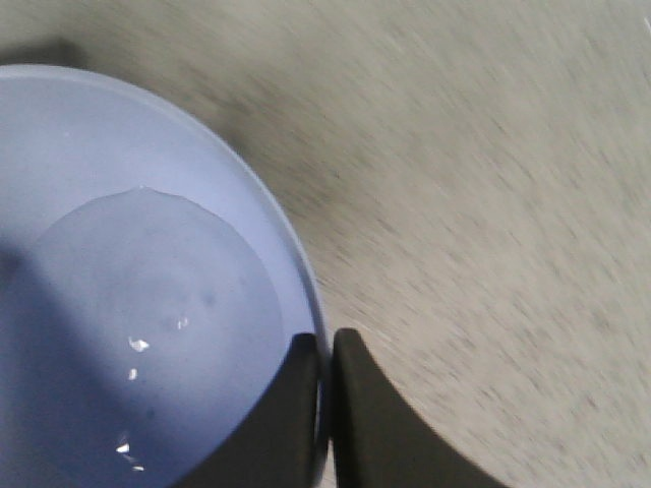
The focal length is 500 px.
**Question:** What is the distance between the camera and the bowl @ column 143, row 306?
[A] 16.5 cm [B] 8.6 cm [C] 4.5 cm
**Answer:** [A]

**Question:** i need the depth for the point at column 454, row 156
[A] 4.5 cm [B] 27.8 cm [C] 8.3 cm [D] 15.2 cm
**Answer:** [B]

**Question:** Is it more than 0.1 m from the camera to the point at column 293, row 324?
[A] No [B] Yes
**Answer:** [B]

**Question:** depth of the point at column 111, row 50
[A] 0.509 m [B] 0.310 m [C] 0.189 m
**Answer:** [B]

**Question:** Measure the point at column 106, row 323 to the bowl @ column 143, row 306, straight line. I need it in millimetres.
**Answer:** 14 mm

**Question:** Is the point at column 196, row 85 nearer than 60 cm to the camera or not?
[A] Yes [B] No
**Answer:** [A]

